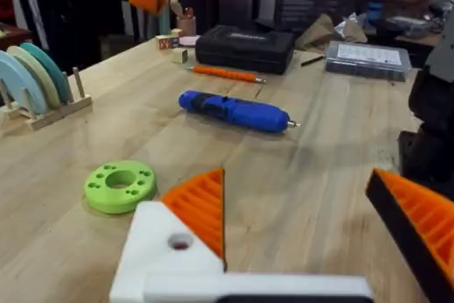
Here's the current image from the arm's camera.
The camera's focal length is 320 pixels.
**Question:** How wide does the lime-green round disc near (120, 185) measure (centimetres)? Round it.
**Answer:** The lime-green round disc near (120, 185): about 9 cm.

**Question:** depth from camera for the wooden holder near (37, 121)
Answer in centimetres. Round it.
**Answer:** Maybe 54 cm.

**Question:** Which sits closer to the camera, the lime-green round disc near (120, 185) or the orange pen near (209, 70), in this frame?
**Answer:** The lime-green round disc is in front.

